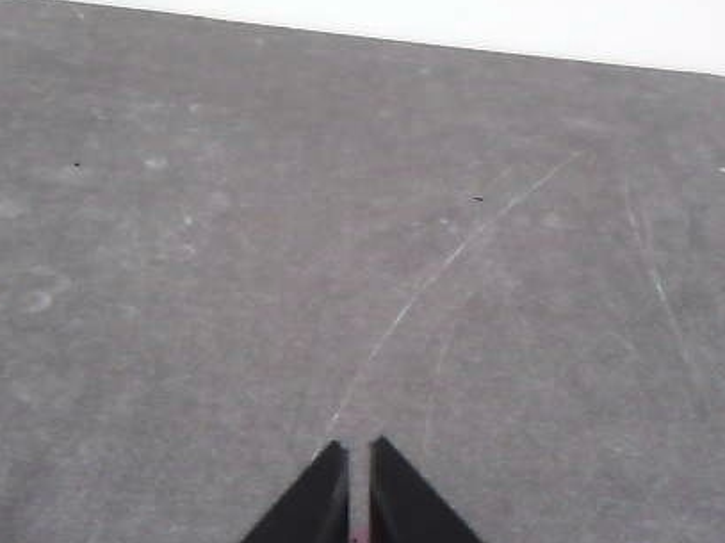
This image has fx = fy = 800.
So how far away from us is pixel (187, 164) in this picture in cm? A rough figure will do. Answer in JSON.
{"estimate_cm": 45}
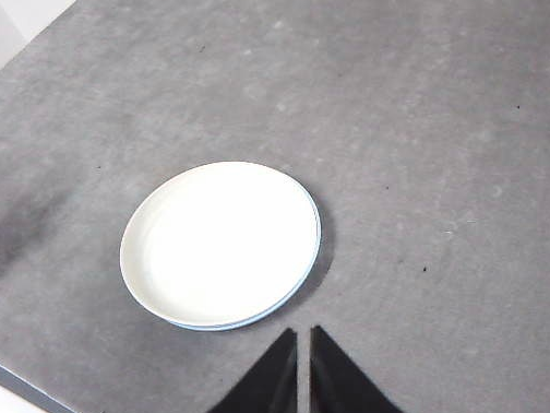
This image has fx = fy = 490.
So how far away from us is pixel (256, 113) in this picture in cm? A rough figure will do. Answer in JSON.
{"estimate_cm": 64}
